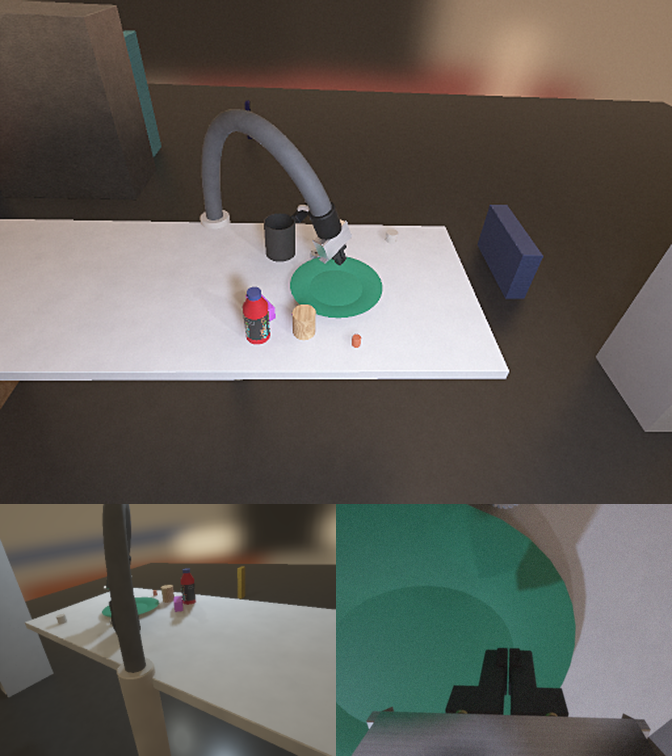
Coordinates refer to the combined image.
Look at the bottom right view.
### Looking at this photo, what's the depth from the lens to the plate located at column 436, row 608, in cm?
I'd estimate 16.4 cm.

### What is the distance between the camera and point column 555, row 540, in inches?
6.7 in, roughly.

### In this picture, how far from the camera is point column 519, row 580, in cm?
16.4 cm.

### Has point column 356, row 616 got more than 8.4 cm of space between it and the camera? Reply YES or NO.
YES

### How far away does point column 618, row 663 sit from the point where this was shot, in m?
That's 0.264 m.

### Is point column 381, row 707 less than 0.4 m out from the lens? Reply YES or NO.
YES

